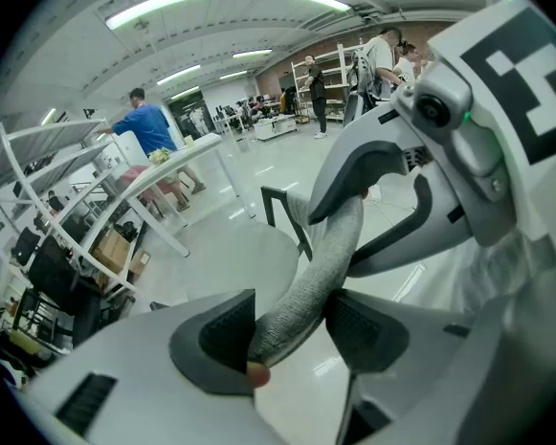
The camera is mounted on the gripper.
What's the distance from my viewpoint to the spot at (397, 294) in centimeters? 65.6
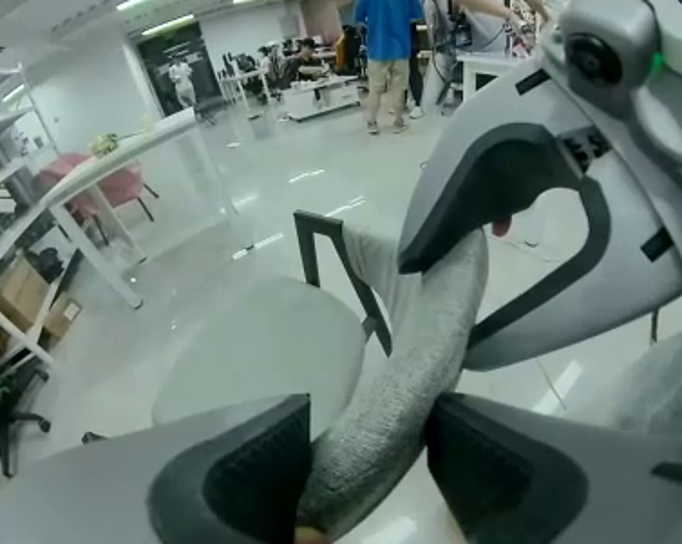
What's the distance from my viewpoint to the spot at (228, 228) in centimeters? 181.7
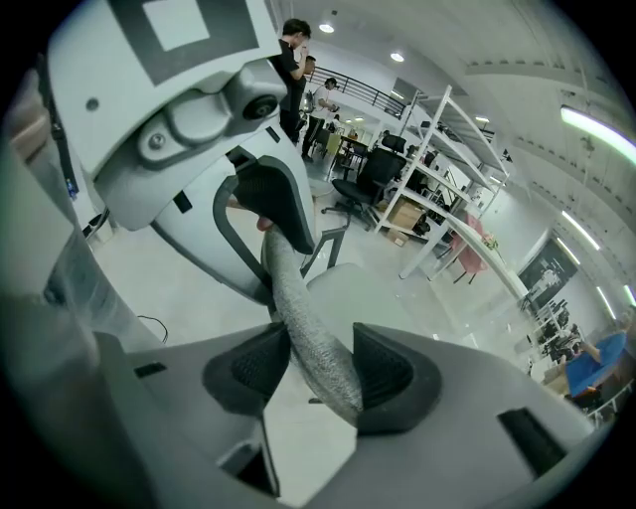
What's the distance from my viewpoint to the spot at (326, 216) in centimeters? 191.2
